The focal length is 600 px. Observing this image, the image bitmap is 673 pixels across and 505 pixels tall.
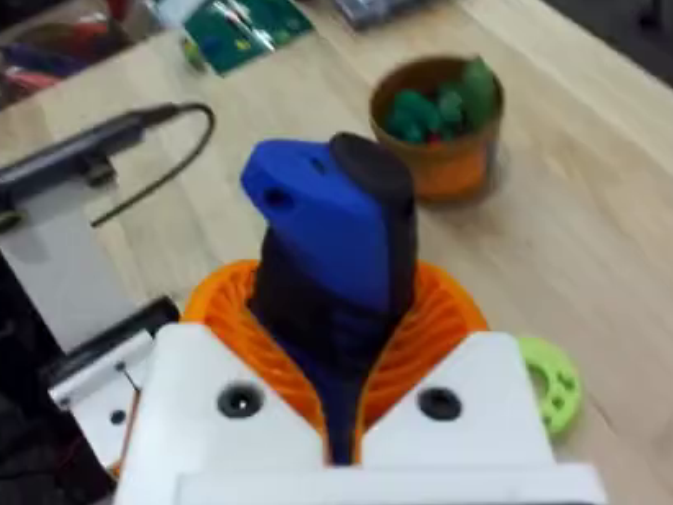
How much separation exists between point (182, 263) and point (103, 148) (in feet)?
1.024

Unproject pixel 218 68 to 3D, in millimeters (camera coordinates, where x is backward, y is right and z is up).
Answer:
(-874, -174, 272)

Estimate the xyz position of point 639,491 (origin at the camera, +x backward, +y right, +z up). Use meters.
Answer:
(-0.483, 0.240, -0.189)

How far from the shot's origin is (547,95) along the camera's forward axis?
730 mm

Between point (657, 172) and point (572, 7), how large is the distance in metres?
1.651

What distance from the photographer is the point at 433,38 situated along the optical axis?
0.827m

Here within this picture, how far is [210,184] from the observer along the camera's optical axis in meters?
0.751

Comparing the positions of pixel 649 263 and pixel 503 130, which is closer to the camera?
pixel 649 263

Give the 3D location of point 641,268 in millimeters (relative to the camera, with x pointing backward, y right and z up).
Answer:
(-587, 295, -15)

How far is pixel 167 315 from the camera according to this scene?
0.429 metres

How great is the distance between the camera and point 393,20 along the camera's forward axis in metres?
0.862

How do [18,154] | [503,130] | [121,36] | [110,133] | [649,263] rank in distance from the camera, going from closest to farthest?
[110,133] → [649,263] → [503,130] → [18,154] → [121,36]

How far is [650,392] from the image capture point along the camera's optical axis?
0.523 metres

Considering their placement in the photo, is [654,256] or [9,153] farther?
[9,153]

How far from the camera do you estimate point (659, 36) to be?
189.7cm

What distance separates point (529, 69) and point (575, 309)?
0.339 metres

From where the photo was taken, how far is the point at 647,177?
0.640 m

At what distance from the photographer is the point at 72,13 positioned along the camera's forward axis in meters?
1.246

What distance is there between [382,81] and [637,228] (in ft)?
0.997

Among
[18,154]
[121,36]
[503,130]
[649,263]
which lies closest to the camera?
[649,263]

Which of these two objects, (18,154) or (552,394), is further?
(18,154)

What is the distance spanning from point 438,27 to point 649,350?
20.41 inches

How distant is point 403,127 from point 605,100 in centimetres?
25.6
